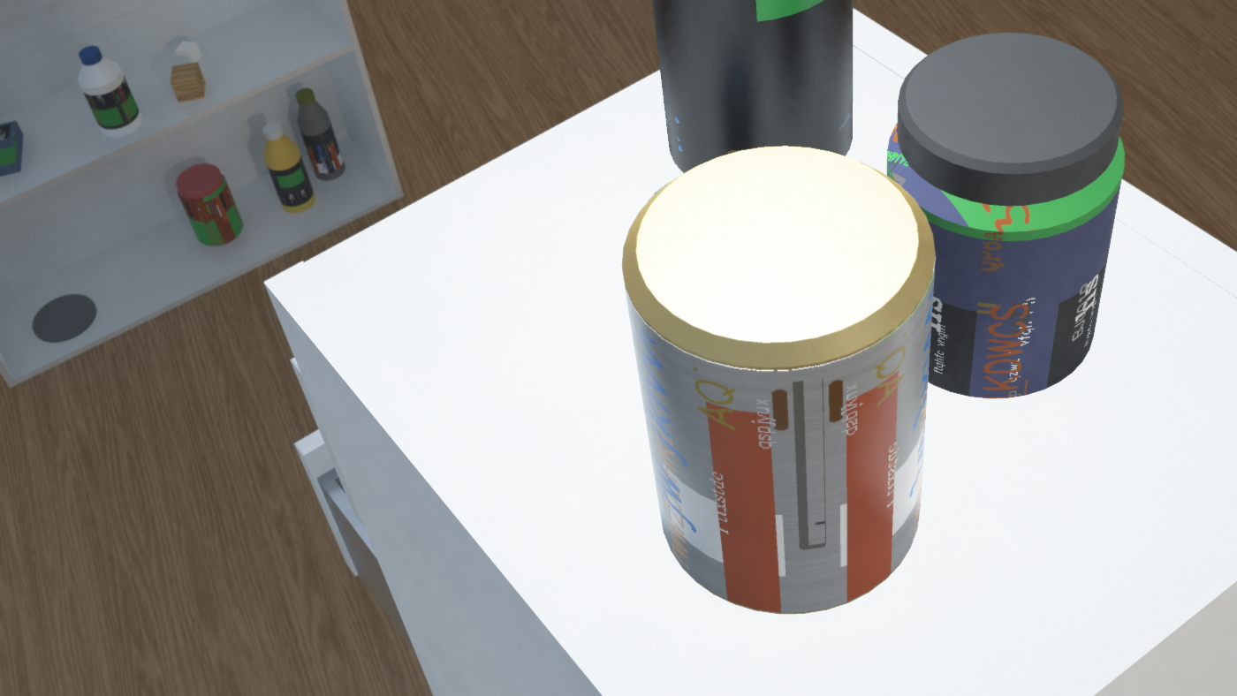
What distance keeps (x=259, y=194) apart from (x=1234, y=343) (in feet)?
7.551

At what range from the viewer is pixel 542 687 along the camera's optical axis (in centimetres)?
47.2

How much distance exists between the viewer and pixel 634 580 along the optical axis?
42.6 centimetres

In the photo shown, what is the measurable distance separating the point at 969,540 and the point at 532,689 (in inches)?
6.08

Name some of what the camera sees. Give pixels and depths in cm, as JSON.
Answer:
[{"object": "jar", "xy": [1011, 204], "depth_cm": 39.3}]

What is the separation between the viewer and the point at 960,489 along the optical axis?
0.434 metres

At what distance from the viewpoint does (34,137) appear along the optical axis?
7.416 ft

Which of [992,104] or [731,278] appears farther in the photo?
[992,104]

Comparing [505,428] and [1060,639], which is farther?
[505,428]

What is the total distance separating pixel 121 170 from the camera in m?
2.470

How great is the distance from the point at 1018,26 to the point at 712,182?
2.477 meters

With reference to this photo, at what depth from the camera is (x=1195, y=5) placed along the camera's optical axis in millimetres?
2672

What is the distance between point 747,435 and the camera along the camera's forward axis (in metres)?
0.353

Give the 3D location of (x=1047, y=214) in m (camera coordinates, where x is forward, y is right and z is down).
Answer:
(0.396, 0.113, -0.035)

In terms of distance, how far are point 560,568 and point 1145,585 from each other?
6.33 inches

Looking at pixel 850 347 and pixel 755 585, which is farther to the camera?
pixel 755 585

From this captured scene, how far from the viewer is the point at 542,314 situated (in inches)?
19.70

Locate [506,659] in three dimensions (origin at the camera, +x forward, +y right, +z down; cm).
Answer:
(50.2, -3.7, 10.4)
